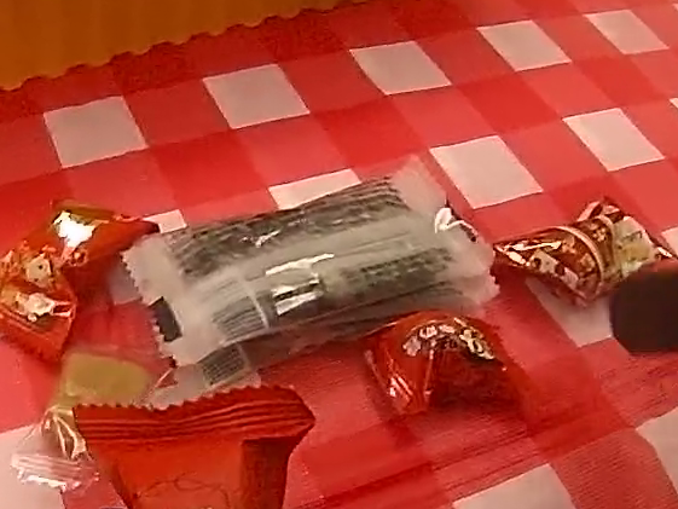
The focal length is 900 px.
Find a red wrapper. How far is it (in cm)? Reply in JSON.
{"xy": [429, 357], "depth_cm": 20.8}
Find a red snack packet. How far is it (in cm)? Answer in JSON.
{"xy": [195, 472], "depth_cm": 14.8}
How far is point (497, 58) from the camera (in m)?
0.313
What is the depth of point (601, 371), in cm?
22.4
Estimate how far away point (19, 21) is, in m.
0.265
